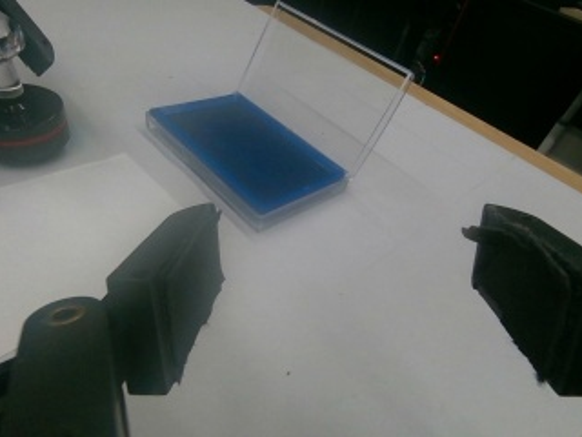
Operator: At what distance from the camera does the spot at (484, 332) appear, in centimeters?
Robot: 22.4 centimetres
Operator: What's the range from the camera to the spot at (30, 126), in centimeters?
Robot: 23.4 centimetres
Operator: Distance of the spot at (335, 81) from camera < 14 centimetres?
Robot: nope
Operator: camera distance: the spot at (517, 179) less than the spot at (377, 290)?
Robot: nope
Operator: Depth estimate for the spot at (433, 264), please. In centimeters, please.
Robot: 25.9 centimetres
